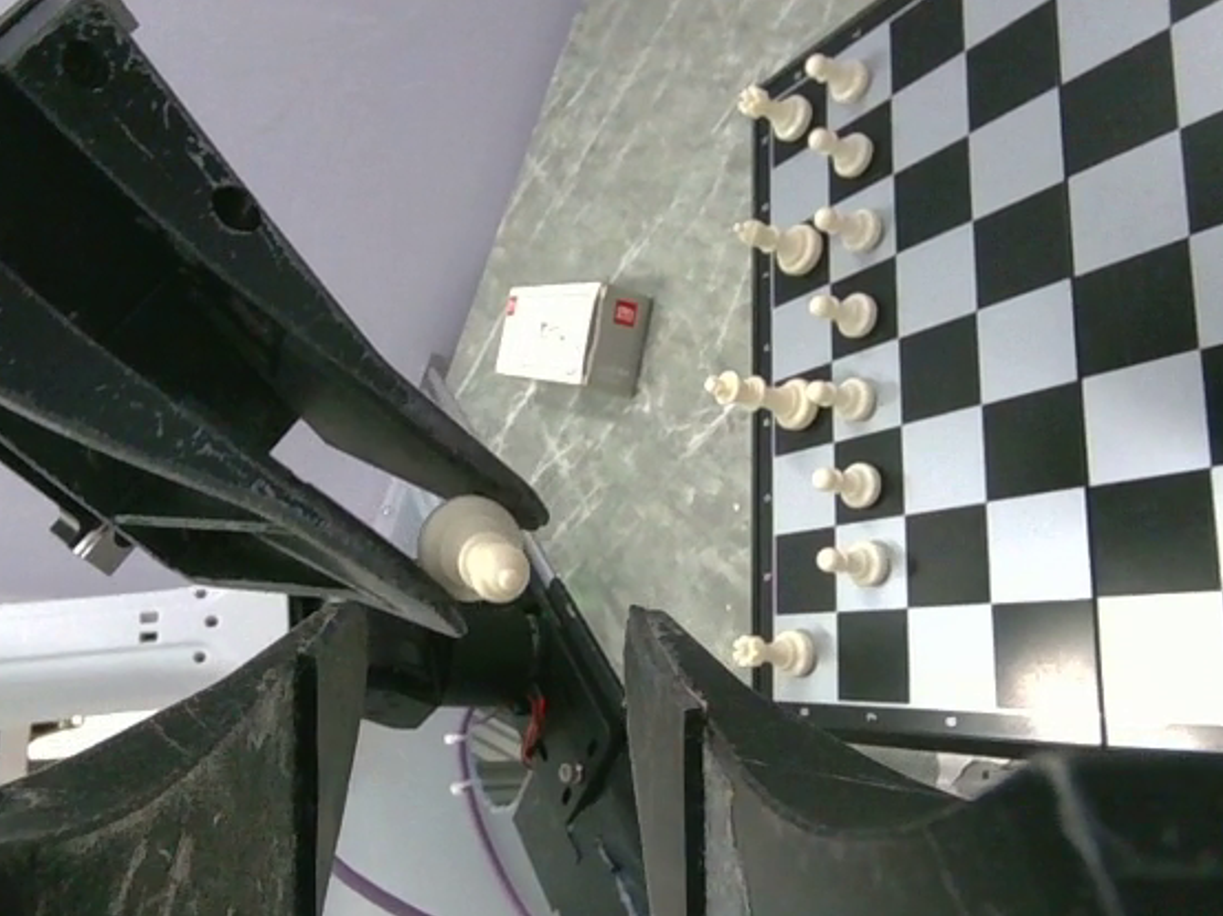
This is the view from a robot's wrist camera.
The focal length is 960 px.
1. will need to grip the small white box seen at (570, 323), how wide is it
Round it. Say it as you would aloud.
Five centimetres
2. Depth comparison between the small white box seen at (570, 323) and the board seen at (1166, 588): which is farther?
The small white box
